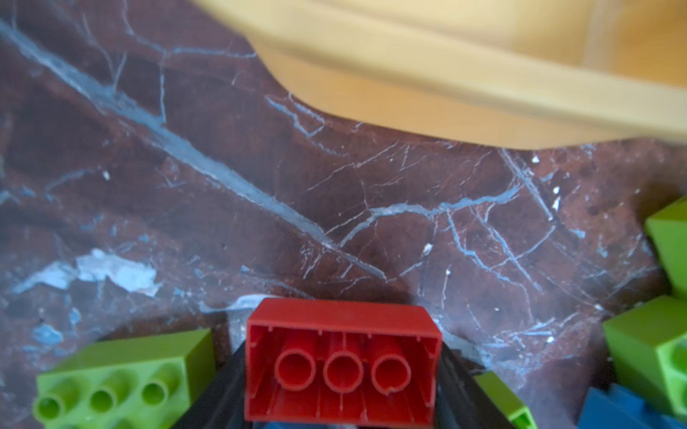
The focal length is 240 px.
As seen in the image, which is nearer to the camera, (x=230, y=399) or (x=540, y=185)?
(x=230, y=399)

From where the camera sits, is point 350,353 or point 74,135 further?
point 74,135

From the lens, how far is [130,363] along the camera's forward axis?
8.3 cm

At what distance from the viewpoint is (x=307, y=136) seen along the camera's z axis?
9.8cm

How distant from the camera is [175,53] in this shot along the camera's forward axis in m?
0.09

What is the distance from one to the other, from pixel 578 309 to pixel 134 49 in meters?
0.21

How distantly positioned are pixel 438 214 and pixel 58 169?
15.3 cm

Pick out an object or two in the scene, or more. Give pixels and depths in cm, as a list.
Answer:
- red brick (342,363): 7.8 cm

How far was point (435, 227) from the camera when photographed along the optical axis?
10.2 cm

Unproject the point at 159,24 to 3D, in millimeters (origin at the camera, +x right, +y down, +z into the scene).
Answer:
(-71, -68, 93)

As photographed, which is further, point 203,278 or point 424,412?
point 203,278

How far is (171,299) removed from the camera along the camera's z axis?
9.9 cm

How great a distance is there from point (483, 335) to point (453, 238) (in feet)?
0.14

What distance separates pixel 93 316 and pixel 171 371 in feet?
0.15

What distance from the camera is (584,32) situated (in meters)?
0.10

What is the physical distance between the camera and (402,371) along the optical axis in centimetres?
7.6

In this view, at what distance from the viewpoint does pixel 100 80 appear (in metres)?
0.09

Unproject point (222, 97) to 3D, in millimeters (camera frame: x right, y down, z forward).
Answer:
(-48, -43, 96)
